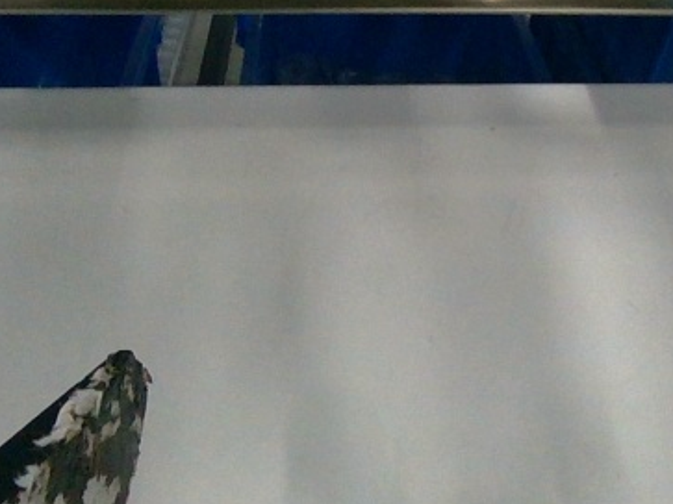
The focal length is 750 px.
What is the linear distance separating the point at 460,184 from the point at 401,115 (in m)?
0.057

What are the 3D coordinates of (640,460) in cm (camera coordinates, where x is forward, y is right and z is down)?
(29.9, 12.4, 8.5)

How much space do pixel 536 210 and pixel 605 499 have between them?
5.69 inches

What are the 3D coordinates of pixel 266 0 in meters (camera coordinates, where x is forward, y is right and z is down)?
(0.335, -0.032, -0.114)

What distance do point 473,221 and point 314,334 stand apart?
0.328ft

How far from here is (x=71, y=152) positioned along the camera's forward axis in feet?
1.297

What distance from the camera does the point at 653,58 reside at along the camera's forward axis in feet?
2.384

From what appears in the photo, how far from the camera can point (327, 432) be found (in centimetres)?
30.7

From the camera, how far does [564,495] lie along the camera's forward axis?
29.1 cm

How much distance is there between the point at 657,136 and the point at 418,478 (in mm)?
240

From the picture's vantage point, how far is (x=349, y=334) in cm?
33.3

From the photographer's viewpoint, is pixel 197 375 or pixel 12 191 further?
pixel 12 191

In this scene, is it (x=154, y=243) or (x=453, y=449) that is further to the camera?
(x=154, y=243)

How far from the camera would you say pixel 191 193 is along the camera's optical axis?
0.379 meters

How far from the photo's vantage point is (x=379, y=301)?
343 millimetres

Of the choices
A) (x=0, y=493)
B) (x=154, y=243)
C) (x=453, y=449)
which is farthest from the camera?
(x=154, y=243)

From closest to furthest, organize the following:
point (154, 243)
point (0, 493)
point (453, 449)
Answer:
point (0, 493) < point (453, 449) < point (154, 243)

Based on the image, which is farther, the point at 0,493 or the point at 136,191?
the point at 136,191

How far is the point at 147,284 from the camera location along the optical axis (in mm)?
349

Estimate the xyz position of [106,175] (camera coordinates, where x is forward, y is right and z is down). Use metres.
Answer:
(0.387, -0.116, -0.040)

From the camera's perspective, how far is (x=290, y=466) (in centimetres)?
29.9

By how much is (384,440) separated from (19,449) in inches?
9.30

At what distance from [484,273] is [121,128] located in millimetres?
207
